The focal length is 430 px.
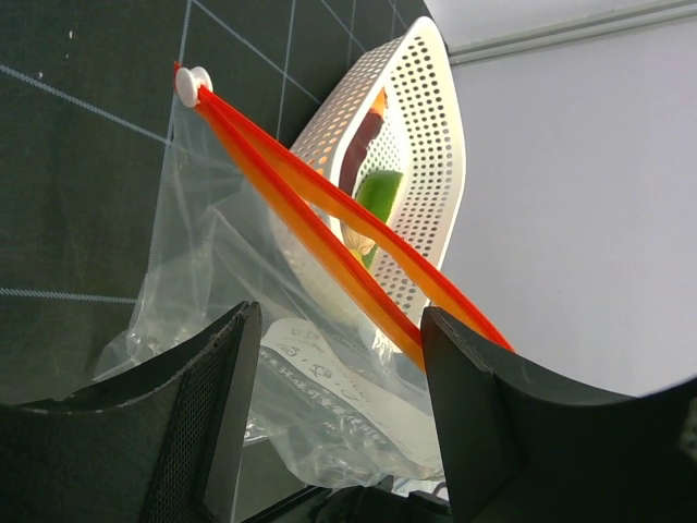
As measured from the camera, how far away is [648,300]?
64.8 centimetres

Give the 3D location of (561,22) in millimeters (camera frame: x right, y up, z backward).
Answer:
(378, 431, -754)

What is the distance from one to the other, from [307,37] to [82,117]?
0.255 m

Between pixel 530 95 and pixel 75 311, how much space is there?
0.804 metres

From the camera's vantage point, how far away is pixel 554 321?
2.321 ft

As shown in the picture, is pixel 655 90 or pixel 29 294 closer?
pixel 29 294

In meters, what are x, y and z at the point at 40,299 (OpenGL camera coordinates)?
(-0.162, -0.018, -0.222)

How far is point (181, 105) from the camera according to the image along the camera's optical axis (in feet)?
0.965

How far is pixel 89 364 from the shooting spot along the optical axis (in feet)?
0.803

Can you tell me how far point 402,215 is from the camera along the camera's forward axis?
0.581 metres

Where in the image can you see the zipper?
(303, 216)

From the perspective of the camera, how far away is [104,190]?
0.249 meters

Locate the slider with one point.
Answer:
(194, 85)

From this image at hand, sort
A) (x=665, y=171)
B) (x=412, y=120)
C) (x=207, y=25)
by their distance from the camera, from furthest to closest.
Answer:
(x=665, y=171)
(x=412, y=120)
(x=207, y=25)

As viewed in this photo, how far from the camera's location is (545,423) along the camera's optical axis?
6.0cm

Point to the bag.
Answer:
(218, 251)

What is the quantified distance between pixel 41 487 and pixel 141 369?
4.3cm

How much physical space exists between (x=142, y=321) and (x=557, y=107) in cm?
76.6

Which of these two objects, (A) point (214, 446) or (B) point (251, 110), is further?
(B) point (251, 110)

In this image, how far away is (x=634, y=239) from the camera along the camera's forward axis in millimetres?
669
